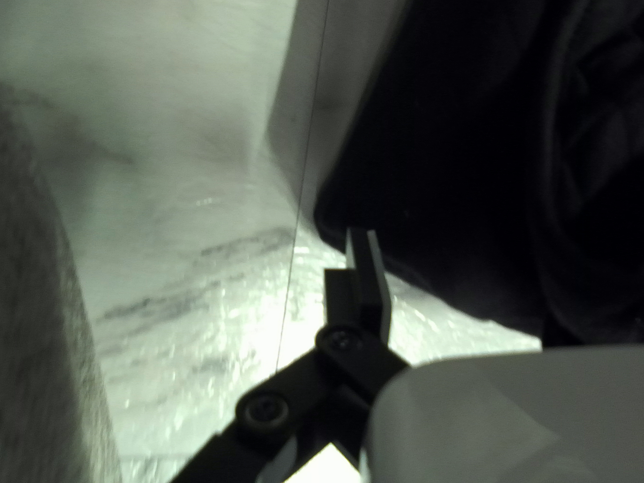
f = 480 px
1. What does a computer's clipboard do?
It temporarily holds whatever you copy or cut so you can paste it somewhere else.
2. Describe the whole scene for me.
A black gripper finger and a pale, smooth part reach in from the bottom of the view, over a shiny, whitish surface with grey streaks. A large black item fills much of the right side, and a grey, textured shape runs along the left edge. The light is greenish and the picture is a bit blurry.
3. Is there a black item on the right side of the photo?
Yes, a large black item fills much of the upper right.
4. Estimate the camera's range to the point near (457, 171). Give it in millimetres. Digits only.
200
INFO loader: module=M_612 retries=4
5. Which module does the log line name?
M_612
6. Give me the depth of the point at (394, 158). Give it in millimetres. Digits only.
202
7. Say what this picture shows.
It is a close view of a black gripper over a pale, streaky, shiny surface, with a large black item on the right and a grey shape on the left.
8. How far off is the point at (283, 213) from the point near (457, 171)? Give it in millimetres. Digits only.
73
